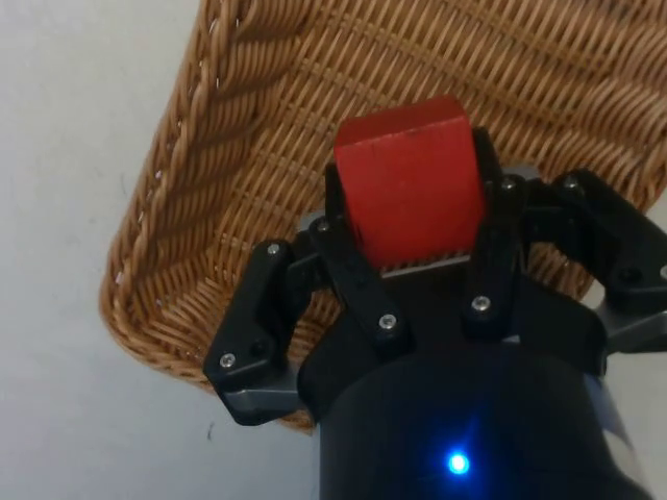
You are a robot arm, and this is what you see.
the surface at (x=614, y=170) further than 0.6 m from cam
No.

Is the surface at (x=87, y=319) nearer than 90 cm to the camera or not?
Yes.

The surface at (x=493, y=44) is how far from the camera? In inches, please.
Around 10.9 in.

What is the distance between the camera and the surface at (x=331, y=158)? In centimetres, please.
Around 30.4 cm.

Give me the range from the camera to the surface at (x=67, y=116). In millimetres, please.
Around 321 mm.

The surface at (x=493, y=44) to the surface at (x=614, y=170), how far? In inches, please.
Around 2.9 in.

